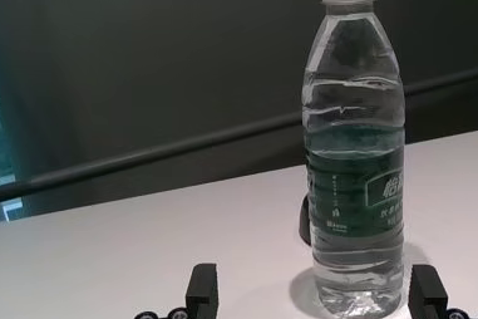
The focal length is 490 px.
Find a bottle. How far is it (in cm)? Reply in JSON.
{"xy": [355, 146], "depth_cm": 28.5}
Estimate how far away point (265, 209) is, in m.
0.485
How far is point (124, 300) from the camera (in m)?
0.367
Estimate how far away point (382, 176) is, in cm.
29.3
